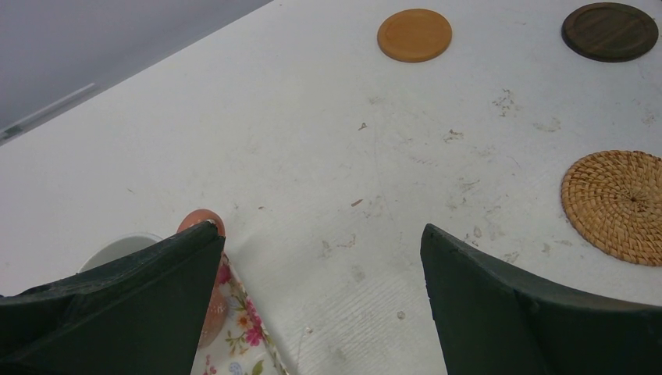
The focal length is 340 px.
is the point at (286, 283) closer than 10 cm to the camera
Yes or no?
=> no
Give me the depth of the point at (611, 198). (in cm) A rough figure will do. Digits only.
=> 29
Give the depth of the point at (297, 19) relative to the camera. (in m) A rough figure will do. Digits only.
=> 0.47
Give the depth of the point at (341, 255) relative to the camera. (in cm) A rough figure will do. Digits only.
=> 31
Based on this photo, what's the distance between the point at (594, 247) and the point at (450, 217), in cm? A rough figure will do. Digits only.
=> 12
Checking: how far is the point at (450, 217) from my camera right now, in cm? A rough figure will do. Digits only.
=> 31
